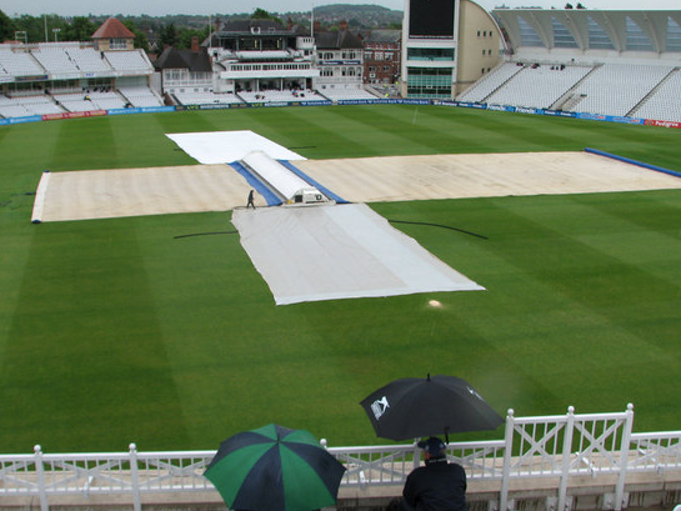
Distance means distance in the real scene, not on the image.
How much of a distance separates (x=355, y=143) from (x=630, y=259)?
2283cm

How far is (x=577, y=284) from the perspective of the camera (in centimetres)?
1839

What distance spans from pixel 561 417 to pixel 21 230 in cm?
1982

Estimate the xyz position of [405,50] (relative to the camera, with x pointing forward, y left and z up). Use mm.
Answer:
(67719, -5988, 18928)

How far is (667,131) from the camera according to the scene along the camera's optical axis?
46911 millimetres

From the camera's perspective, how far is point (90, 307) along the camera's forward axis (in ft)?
55.0

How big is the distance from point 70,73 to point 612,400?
62.7m

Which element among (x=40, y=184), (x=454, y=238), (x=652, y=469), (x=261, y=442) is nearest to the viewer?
(x=261, y=442)

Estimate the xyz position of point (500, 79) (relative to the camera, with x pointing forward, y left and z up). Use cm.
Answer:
(6848, -1488, 1641)

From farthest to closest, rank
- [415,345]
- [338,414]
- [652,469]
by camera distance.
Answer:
[415,345], [338,414], [652,469]

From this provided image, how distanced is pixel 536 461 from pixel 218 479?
4823 mm

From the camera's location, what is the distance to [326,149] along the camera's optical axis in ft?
127

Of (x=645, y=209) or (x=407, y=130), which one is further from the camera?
(x=407, y=130)

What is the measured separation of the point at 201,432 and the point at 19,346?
5.48 meters

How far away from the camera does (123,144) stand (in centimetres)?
4112

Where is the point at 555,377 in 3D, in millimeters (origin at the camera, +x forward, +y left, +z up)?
(13360, -3919, -2236)

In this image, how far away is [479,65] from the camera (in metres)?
70.5

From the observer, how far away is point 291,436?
787 centimetres

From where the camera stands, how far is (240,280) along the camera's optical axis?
18.6m

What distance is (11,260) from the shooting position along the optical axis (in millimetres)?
20414

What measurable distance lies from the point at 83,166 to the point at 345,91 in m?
44.5

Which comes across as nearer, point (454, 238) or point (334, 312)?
point (334, 312)

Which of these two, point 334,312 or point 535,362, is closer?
point 535,362
